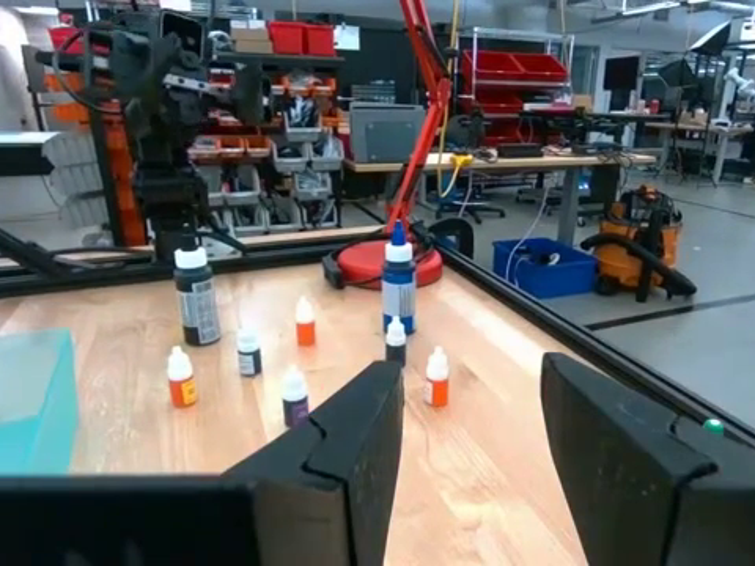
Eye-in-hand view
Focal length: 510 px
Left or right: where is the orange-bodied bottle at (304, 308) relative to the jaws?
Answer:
left
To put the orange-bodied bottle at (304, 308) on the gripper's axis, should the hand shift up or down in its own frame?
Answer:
down
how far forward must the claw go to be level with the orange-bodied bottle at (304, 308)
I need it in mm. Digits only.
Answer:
372
